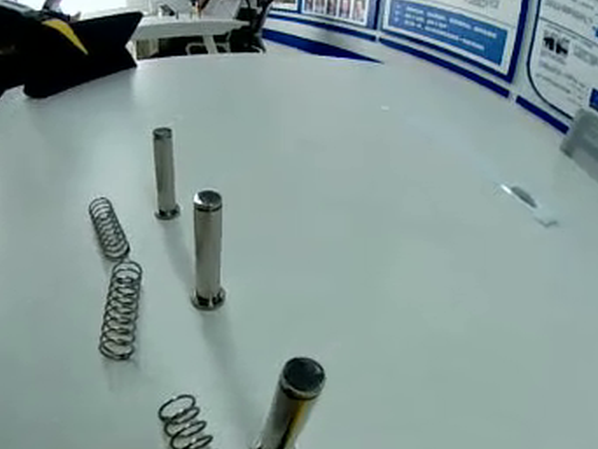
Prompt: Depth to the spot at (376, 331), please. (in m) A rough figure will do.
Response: 0.18 m.

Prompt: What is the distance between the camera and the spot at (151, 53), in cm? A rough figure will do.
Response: 253 cm.

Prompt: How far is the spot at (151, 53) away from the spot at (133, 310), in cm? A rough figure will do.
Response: 295 cm.

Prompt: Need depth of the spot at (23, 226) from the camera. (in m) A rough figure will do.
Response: 0.20 m.

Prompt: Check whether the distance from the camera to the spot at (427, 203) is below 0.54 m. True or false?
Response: True.

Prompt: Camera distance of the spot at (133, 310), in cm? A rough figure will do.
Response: 16 cm.

